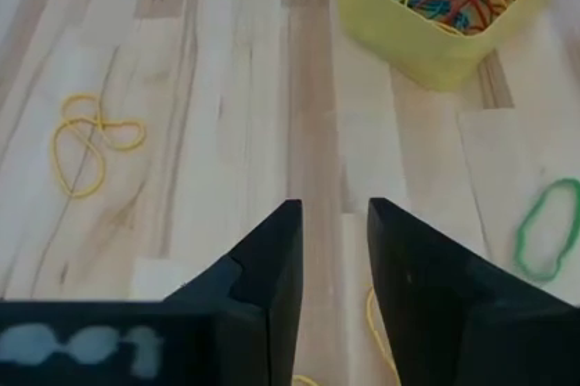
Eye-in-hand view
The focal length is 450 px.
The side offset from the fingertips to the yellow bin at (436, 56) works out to 3 inches right.
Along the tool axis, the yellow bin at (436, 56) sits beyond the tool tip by 8 inches.
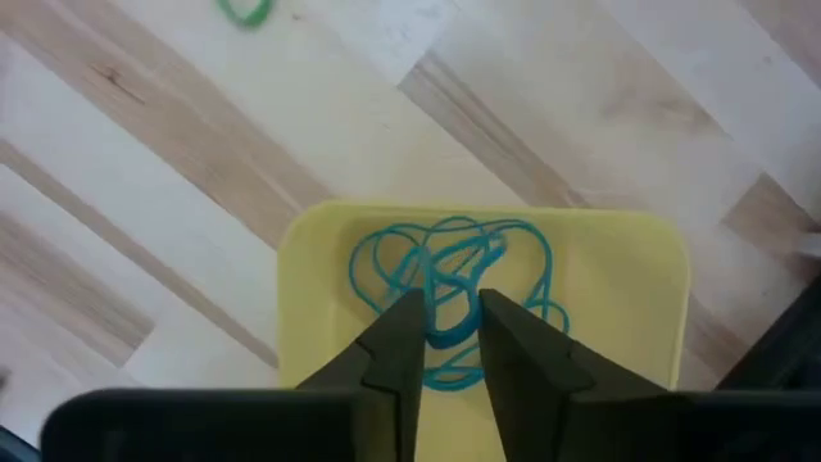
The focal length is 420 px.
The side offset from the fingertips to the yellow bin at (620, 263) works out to 4 inches right.
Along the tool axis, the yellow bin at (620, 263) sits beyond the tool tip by 3 inches.
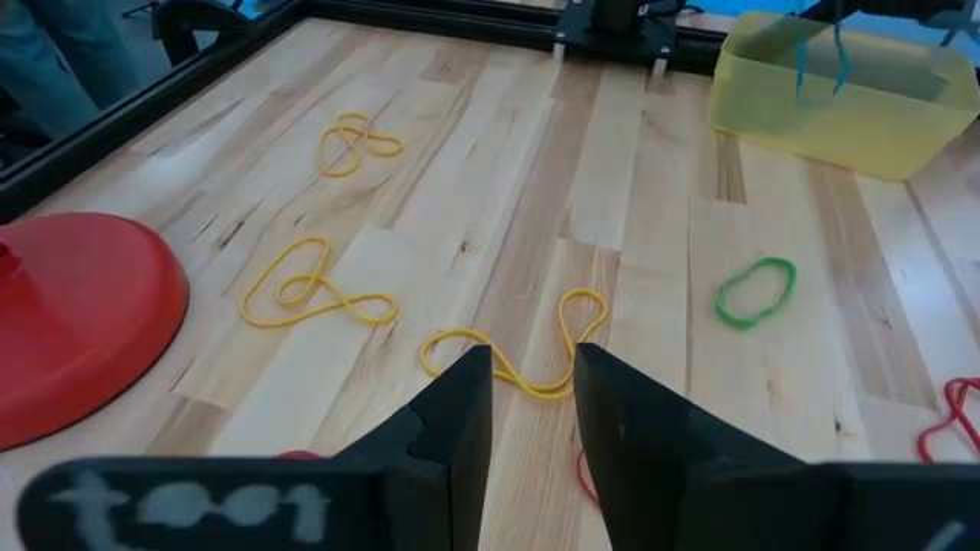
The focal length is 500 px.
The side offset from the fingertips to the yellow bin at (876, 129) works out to 11 inches right.
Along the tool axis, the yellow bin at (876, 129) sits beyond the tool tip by 12 inches.
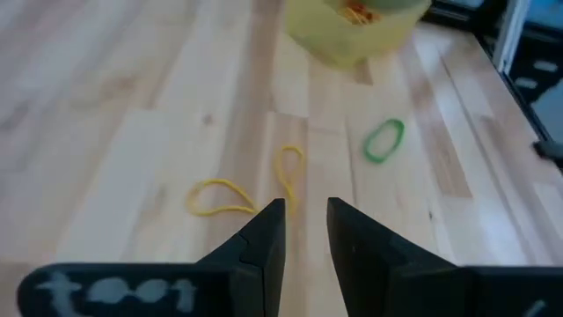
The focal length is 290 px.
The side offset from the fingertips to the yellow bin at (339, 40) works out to 2 inches right.
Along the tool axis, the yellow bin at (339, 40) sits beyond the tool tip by 11 inches.
